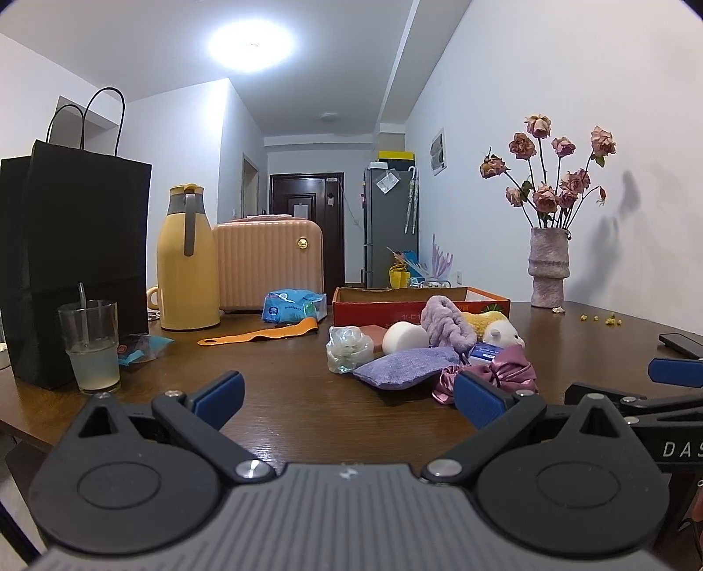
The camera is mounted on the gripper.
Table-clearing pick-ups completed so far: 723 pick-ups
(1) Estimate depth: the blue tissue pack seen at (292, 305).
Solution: 71.4 cm
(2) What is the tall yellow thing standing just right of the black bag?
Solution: A yellow jug with a handle
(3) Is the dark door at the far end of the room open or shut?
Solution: Shut
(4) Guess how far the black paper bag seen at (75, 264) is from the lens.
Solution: 32.7 cm
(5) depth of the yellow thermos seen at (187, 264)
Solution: 61.2 cm
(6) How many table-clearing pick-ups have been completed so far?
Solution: So far, 723 pick-ups have been completed.
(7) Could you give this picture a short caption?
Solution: A robot gripper faces a brown table scattered with household items, with a vase of dried-looking pink flowers on the right.
